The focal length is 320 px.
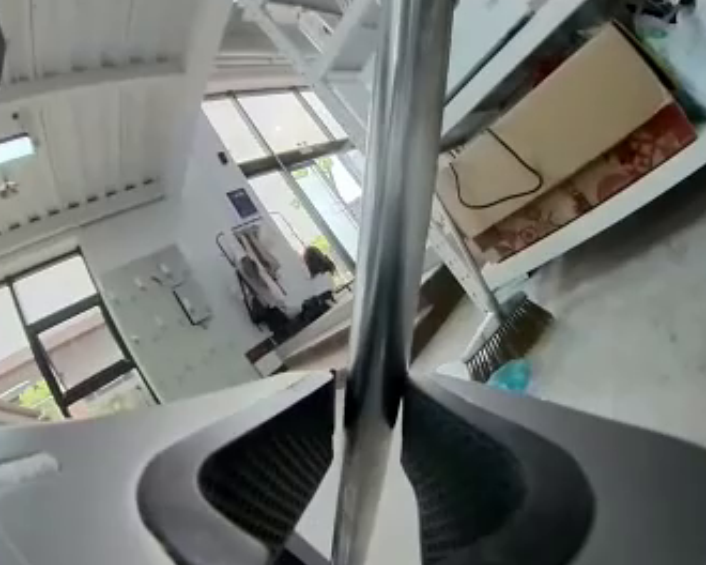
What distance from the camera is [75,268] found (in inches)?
124.70

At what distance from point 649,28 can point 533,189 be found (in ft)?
1.51

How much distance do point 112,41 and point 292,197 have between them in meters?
3.46

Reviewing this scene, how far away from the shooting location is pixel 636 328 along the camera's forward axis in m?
0.47

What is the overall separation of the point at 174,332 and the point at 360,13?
307.8 centimetres

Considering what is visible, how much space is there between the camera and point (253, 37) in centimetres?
395.3

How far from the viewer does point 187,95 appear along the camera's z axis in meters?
2.49

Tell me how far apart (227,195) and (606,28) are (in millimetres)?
4425

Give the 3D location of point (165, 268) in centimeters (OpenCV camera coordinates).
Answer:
(-190.0, -9.2, 309.4)

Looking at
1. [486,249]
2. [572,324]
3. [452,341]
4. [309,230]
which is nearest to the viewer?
[572,324]

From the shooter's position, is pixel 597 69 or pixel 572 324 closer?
pixel 597 69

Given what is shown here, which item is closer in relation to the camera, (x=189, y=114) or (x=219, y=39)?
(x=219, y=39)

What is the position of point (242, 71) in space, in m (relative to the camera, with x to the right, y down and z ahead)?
(-1.902, -3.419, 4.551)

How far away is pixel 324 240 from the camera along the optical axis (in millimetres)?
5122

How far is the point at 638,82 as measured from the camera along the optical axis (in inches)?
15.64

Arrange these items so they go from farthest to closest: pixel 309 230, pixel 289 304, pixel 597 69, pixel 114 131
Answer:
1. pixel 309 230
2. pixel 289 304
3. pixel 114 131
4. pixel 597 69

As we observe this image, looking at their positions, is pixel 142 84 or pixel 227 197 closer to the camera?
pixel 142 84

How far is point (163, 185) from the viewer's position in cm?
366.5

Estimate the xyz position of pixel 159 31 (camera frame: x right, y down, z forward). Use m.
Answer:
(-1.566, -1.874, 1.863)

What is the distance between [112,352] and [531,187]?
13.400 feet

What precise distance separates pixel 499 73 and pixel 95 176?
384.6 centimetres

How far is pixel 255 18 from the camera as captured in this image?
916 millimetres

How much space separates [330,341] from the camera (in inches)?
81.26
